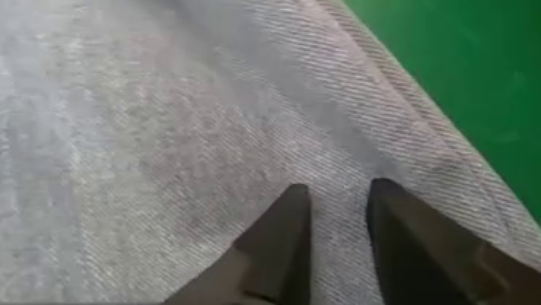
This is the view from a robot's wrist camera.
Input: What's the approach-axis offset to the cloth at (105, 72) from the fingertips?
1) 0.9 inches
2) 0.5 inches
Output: 1) 0.9 inches
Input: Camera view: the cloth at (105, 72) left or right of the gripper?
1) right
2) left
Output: 2) left
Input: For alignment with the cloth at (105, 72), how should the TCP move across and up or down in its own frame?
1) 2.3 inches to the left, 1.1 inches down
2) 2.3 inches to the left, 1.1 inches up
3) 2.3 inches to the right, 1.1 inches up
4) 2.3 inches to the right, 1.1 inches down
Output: 2) 2.3 inches to the left, 1.1 inches up
